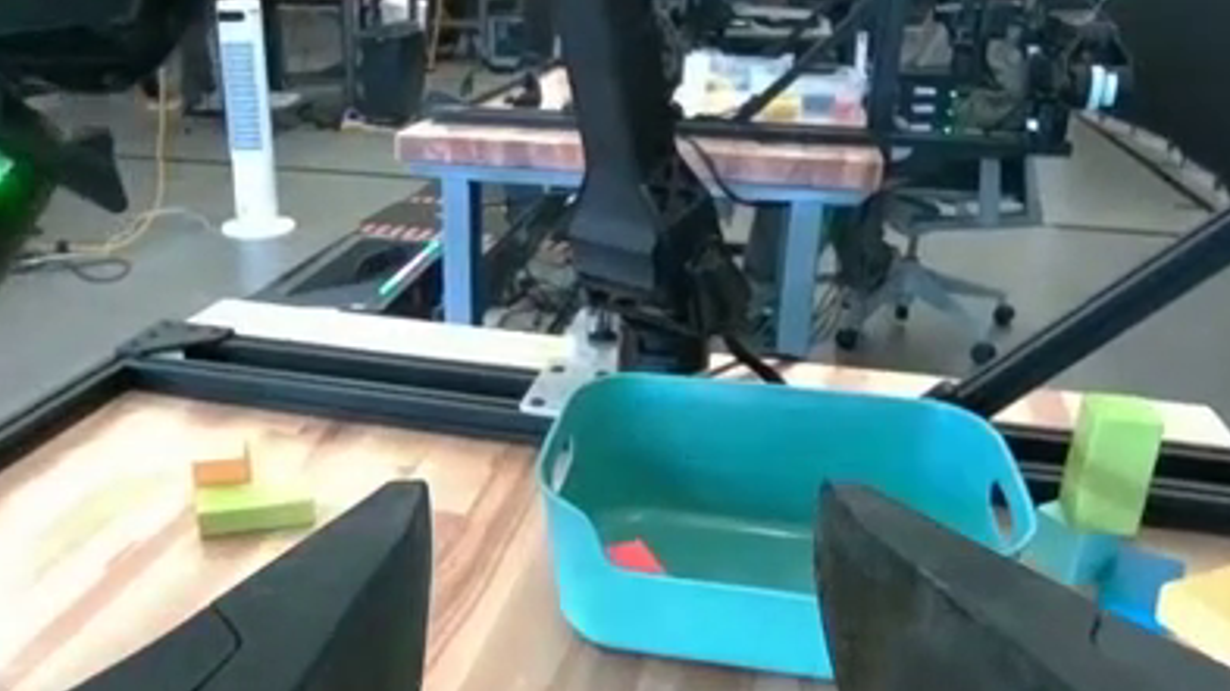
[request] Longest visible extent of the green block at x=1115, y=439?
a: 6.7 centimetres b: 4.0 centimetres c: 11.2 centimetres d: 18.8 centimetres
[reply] a
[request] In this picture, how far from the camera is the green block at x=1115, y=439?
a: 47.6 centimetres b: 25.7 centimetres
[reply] a
